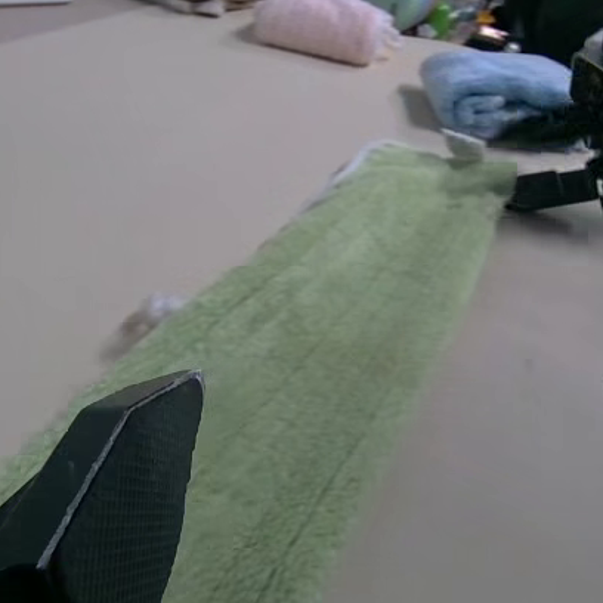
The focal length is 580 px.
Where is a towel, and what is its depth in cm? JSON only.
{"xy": [308, 18], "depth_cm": 59.2}
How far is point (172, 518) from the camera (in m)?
0.087
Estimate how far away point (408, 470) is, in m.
0.198
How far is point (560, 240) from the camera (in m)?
0.364
